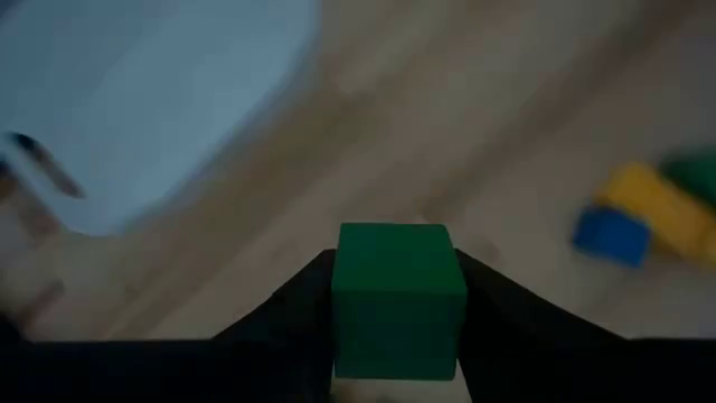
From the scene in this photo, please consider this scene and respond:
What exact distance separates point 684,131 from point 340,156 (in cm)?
25.2

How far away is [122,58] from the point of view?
0.276m

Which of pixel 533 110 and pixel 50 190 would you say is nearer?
pixel 50 190

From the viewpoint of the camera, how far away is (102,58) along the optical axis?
264 mm

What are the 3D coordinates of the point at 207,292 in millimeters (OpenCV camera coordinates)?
(-121, 69, 286)

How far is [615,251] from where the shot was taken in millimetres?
237

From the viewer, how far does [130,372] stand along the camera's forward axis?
0.036 m

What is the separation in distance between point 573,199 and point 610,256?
0.159 ft

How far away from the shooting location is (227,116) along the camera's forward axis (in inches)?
11.01

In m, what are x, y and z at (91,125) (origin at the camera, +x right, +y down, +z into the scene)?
(-0.189, -0.056, 0.252)

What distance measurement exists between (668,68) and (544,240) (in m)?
0.153

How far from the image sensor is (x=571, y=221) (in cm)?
26.7

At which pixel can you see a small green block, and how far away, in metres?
[398, 293], 0.079 metres

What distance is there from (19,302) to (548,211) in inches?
16.89

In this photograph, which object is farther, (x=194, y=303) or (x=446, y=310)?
(x=194, y=303)

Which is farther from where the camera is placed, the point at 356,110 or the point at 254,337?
the point at 356,110

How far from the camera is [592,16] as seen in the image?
26.5 cm

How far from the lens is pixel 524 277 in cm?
27.0
